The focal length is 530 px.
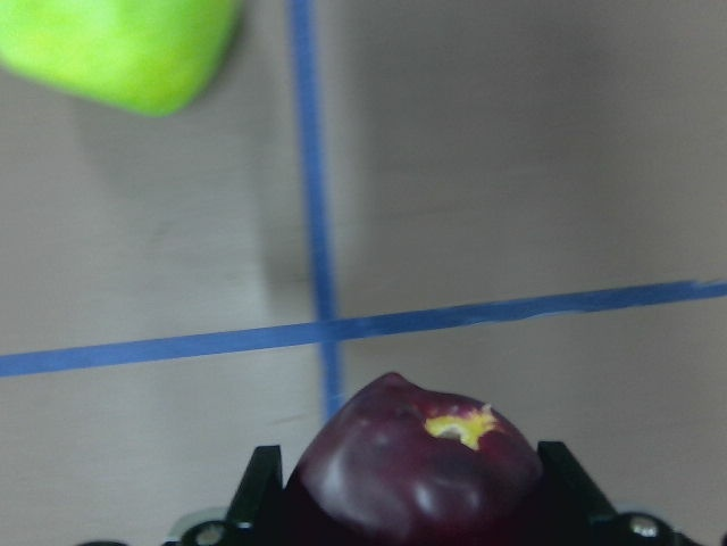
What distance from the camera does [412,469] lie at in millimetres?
136

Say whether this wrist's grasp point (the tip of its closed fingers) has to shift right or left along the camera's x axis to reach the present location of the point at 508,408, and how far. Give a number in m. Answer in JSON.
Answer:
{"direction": "right", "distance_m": 0.056}

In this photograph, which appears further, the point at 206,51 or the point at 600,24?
the point at 600,24

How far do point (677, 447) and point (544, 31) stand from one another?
0.210 m

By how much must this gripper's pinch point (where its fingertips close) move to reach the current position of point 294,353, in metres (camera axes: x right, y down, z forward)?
(-0.045, -0.022, 0.081)

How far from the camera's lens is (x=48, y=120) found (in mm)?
216

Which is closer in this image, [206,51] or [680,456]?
[206,51]

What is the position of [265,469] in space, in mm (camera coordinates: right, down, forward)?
(-25, 48, 130)

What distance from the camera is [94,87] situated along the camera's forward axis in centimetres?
17.7

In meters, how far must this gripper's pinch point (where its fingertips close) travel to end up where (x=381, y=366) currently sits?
0.087

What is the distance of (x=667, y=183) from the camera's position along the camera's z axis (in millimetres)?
239

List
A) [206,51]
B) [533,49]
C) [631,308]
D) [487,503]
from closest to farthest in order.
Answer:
[487,503], [206,51], [533,49], [631,308]

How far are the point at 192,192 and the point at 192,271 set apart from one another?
0.034 metres

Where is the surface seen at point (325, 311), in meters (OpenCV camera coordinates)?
(-0.019, 0.016, 0.239)

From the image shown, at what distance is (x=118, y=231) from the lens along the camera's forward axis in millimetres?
226

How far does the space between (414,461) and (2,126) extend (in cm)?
21.0

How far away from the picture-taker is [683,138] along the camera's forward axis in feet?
0.773

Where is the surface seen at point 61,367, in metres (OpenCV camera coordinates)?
(-0.136, 0.041, 0.235)

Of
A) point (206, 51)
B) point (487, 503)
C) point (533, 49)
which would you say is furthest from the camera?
point (533, 49)

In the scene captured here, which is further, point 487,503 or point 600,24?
point 600,24

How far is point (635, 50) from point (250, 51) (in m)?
0.165

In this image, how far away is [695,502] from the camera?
0.270m

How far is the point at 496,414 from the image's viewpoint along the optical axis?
0.502 feet

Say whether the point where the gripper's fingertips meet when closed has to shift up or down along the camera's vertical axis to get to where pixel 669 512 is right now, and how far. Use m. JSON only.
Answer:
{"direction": "down", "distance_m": 0.065}

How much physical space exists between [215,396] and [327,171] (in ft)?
0.376

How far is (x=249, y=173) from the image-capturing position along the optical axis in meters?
0.226

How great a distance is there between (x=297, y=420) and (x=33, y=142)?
165 mm
